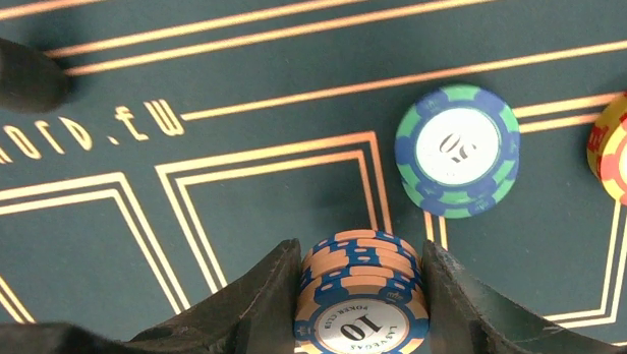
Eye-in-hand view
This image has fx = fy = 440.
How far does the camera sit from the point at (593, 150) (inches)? Close to 5in.
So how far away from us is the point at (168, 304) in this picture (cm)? It's 20cm away.
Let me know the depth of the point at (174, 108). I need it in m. Its depth is about 0.15m.
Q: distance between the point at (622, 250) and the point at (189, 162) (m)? Somewhere around 0.17m.
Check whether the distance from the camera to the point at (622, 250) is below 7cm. no
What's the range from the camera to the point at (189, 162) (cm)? That's 16cm.
